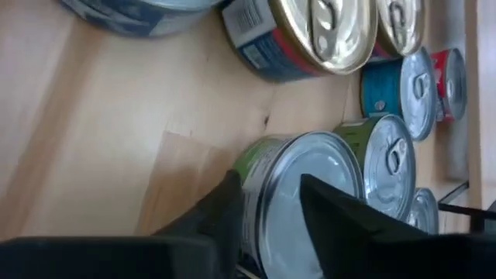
How far apart are the fingertips and the green-labelled tin at (285, 205)?
Answer: 0.5 in
